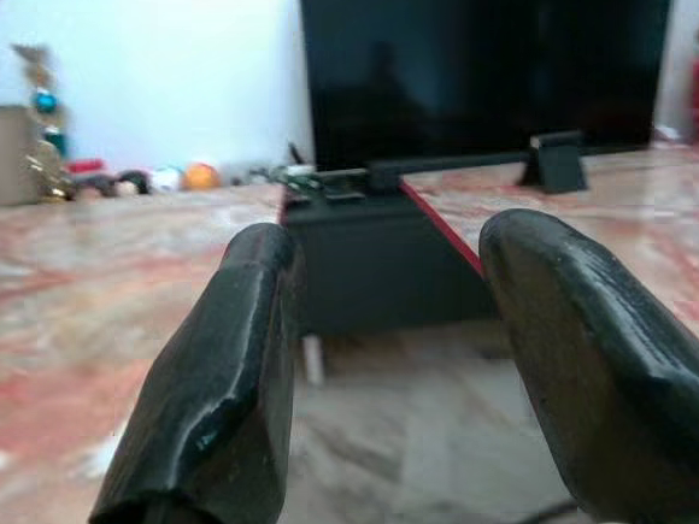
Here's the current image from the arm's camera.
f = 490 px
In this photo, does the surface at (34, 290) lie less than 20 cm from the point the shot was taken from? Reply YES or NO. NO
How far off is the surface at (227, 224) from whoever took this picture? 67.1 cm
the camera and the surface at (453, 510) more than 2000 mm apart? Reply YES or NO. NO
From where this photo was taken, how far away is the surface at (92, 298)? 45.5 cm
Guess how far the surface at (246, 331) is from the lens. 6.1 cm
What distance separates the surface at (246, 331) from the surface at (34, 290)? 52.2 cm
